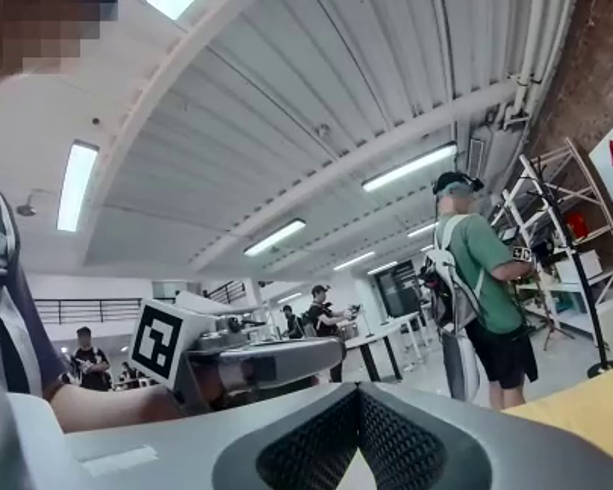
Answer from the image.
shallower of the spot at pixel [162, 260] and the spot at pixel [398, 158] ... The spot at pixel [398, 158].
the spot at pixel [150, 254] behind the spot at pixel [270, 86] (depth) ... 1.93m.
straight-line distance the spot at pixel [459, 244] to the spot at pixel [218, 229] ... 3.45m.
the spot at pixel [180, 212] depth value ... 2.98m.
